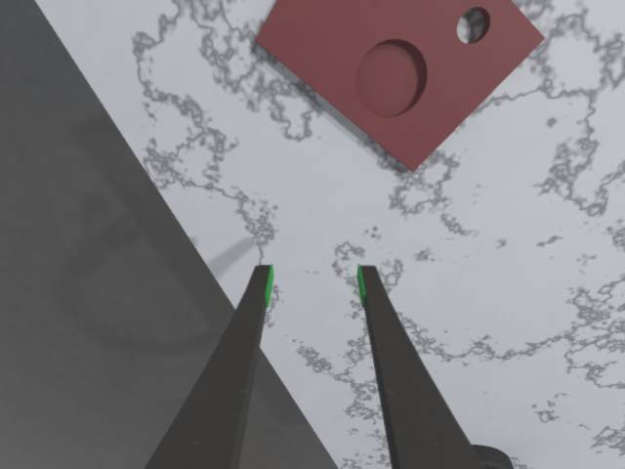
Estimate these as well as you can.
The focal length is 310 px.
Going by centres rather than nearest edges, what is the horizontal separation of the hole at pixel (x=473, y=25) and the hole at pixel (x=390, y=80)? 48 mm.
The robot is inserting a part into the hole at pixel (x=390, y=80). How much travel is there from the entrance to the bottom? 6 mm.
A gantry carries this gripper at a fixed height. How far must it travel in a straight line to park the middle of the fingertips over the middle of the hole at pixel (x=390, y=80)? 78 mm.
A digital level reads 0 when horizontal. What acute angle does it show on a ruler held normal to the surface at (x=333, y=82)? 90 degrees.
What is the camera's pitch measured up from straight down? 31 degrees.
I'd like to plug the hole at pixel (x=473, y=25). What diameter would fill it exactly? 17 mm.
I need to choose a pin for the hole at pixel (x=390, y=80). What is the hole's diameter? 41 mm.
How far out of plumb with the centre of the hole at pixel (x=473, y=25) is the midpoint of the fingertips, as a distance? 122 mm.
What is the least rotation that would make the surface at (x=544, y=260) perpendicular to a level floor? 90 degrees.
